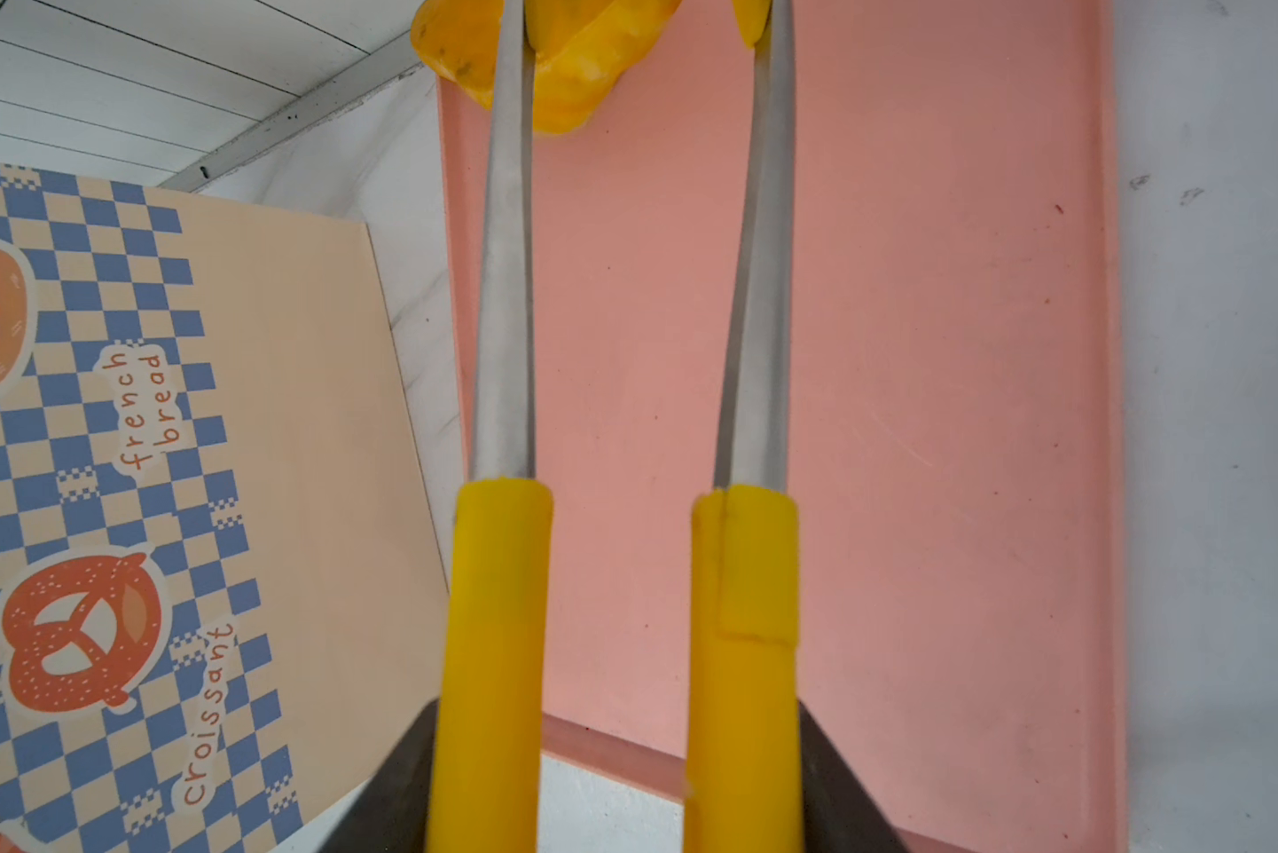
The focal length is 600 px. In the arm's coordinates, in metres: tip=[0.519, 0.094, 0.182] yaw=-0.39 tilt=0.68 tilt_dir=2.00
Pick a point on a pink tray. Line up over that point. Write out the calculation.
Pink tray: at (953, 320)
Going straight down, the gripper lands at: (618, 730)
Error right in the image ≈ 0.042 m
Error up in the image ≈ 0.071 m
Image right, in the arm's axes = (cos(yaw), sin(yaw)) = (cos(-0.39), sin(-0.39)) = (0.925, -0.380)
Image up, in the arm's axes = (-sin(yaw), cos(yaw)) = (0.380, 0.925)
Move = error right * image right + error up * image up = 0.042 * (0.925, -0.380) + 0.071 * (0.380, 0.925) = (0.066, 0.050) m
Target = tip + move = (0.519, 0.094) + (0.066, 0.050) = (0.585, 0.144) m
Length of the move = sqrt(0.066^2 + 0.050^2) = 0.083 m
Lined up already (within 0.02 m)? 0.083 >= 0.02, so no
